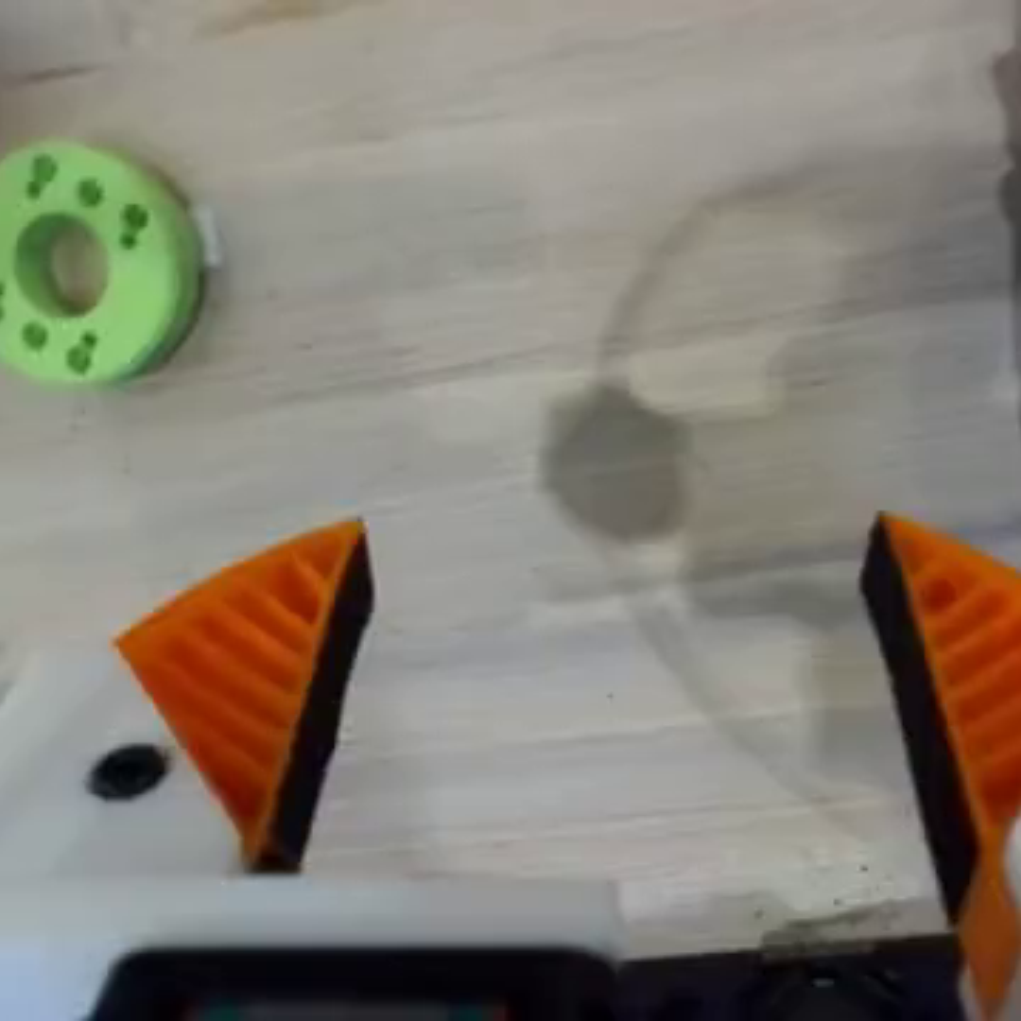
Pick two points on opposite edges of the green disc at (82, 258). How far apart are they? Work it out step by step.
True size: about 8.6 cm
Edges: (82, 146), (82, 384)
Size in pixels = 384 - 146 = 238 px
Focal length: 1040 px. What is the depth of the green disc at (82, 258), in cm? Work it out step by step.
Depth = focal length * true size / size in pixels = 1040 * 8.6 / 238 = 37.6 cm
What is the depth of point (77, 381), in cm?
38.9
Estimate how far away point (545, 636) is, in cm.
40.7
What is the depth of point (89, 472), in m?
0.416
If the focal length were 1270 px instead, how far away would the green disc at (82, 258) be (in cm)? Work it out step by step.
Depth = focal length * true size / size in pixels = 1270 * 8.6 / 238 = 45.9 cm
